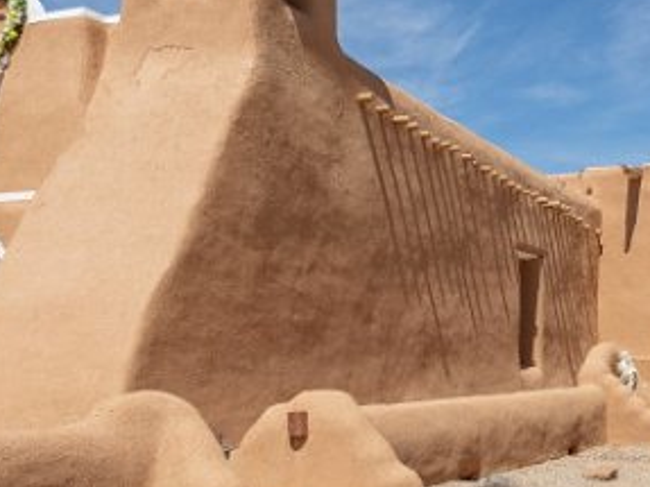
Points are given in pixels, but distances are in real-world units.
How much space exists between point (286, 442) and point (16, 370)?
2689 mm

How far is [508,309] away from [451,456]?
6.36 m

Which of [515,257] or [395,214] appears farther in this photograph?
[515,257]

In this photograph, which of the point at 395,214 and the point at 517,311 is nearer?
the point at 395,214

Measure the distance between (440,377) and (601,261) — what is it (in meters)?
12.8

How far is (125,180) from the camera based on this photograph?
39.9 feet

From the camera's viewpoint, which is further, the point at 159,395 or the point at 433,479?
the point at 433,479

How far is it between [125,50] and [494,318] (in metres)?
7.81

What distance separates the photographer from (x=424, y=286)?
15.9 meters

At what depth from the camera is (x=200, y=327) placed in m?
11.5

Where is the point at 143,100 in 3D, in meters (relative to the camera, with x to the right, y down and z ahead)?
(-1.99, -1.57, 12.80)

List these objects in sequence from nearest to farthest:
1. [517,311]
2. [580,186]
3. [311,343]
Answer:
1. [311,343]
2. [517,311]
3. [580,186]

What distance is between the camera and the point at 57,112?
13.8 meters

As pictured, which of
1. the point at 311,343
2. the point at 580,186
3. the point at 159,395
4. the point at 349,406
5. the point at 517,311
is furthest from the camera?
the point at 580,186

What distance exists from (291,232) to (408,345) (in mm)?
3174

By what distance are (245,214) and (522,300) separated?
9995 millimetres

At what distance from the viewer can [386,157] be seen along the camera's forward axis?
15288 millimetres

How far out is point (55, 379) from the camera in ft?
36.2

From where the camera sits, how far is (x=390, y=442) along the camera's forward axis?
11788mm

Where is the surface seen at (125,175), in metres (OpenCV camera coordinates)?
(-2.08, -0.71, 12.20)

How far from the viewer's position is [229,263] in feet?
38.9

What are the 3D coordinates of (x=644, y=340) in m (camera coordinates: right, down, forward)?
(7.42, 2.25, 27.22)

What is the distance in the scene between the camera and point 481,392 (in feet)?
57.5
